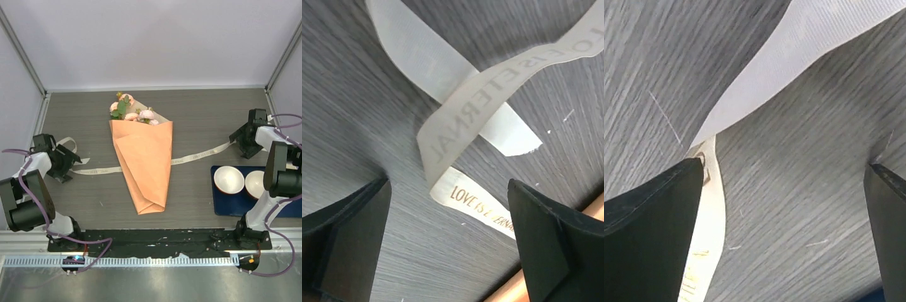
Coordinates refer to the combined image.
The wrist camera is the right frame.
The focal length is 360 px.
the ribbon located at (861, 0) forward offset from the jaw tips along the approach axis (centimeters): 3.0
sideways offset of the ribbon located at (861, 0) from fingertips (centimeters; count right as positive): 2.7
